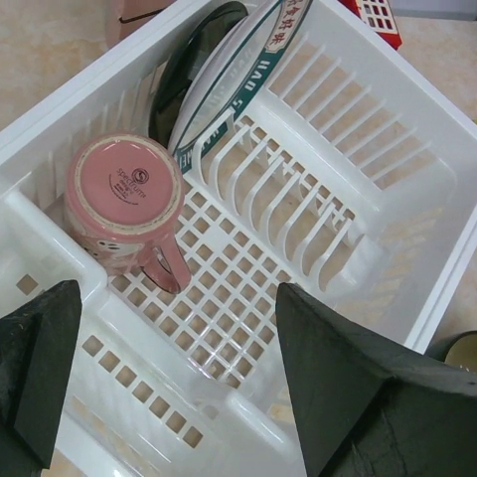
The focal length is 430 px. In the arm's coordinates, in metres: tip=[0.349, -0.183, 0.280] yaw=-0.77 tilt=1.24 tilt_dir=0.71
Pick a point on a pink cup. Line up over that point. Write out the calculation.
Pink cup: pixel (125, 198)
Where the gripper would land: (97, 357)
Gap right in the image: about 0.000 m
Gap up in the image: about 0.099 m
Image right, in the arm's axes = (cos(yaw), sin(yaw)) = (cos(-0.77), sin(-0.77)) = (0.718, -0.696)
Image up, in the arm's axes = (-sin(yaw), cos(yaw)) = (0.696, 0.718)
Move = gap right * image right + gap up * image up = 0.000 * (0.718, -0.696) + 0.099 * (0.696, 0.718) = (0.069, 0.071) m
Goal = tip + move = (0.349, -0.183) + (0.069, 0.071) = (0.418, -0.112) m
Length of the move = sqrt(0.069^2 + 0.071^2) = 0.099 m
Lined up to begin with (within 0.02 m)? 0.099 >= 0.02, so no
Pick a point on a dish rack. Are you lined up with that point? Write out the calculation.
Dish rack: pixel (348, 184)
Where the gripper would land: (97, 357)
Gap right in the image: about 0.275 m
Gap up in the image: about 0.202 m
Image right, in the arm's axes = (cos(yaw), sin(yaw)) = (cos(-0.77), sin(-0.77)) = (0.718, -0.696)
Image up, in the arm's axes = (-sin(yaw), cos(yaw)) = (0.696, 0.718)
Move = gap right * image right + gap up * image up = 0.275 * (0.718, -0.696) + 0.202 * (0.696, 0.718) = (0.338, -0.046) m
Goal = tip + move = (0.349, -0.183) + (0.338, -0.046) = (0.687, -0.229) m
Length of the move = sqrt(0.338^2 + (-0.046)^2) = 0.341 m
Lined up (within 0.02 m)? 0.341 >= 0.02, so no
